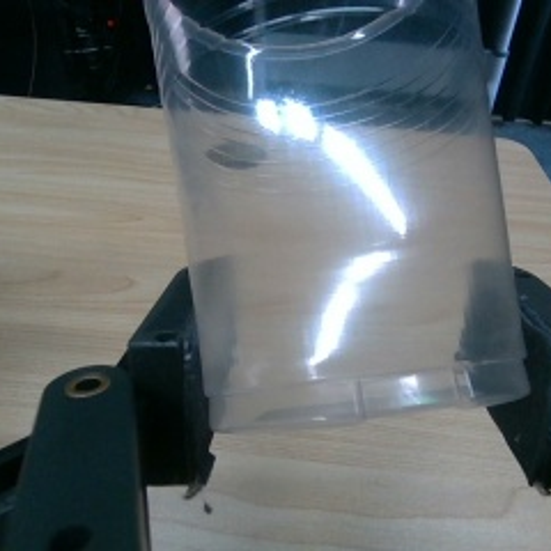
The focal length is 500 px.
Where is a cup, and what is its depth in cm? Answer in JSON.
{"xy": [327, 92], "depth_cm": 7.2}
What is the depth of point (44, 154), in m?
0.383
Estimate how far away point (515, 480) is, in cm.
19.1
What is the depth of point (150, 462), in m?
0.074
